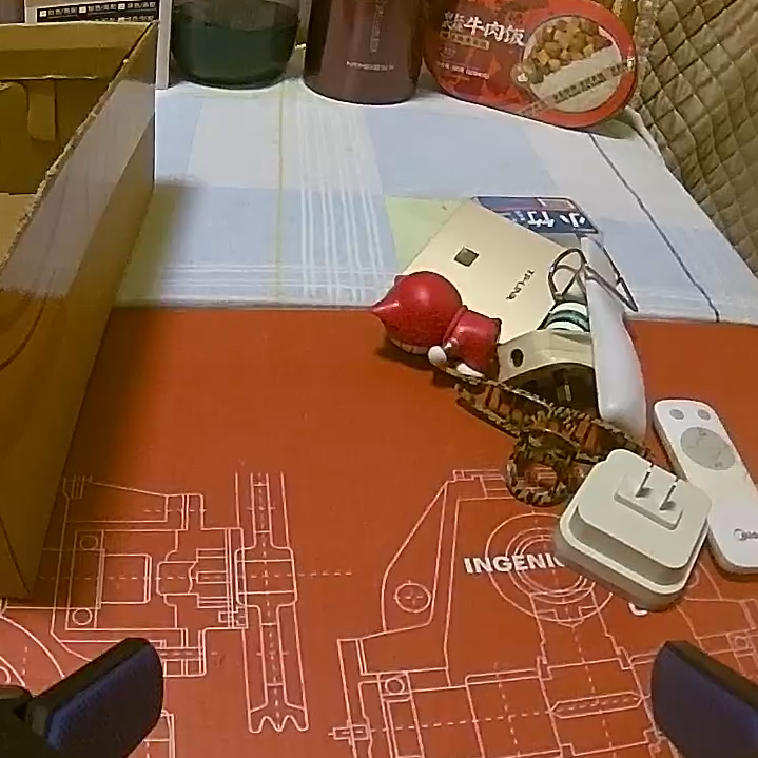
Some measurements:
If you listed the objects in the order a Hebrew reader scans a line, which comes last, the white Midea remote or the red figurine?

the red figurine

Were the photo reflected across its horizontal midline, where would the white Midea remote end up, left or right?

right

